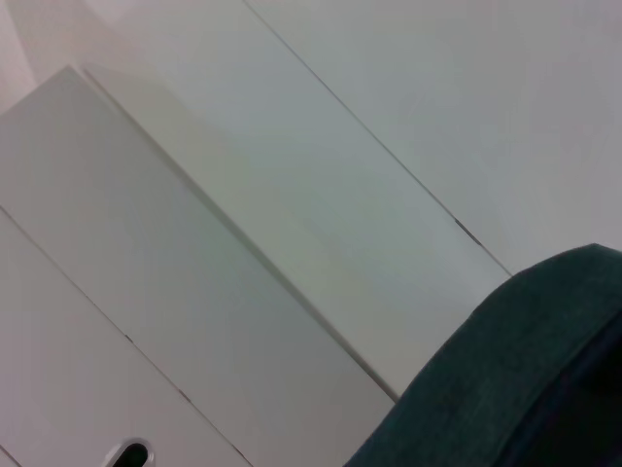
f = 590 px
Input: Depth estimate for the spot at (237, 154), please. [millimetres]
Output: 995
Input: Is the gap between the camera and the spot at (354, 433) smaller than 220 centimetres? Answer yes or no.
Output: yes
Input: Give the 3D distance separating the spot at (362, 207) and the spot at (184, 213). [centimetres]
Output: 60.3
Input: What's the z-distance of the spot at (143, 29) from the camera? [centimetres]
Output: 90.5
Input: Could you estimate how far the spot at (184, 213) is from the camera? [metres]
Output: 1.305
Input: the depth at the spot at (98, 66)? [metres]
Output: 1.178
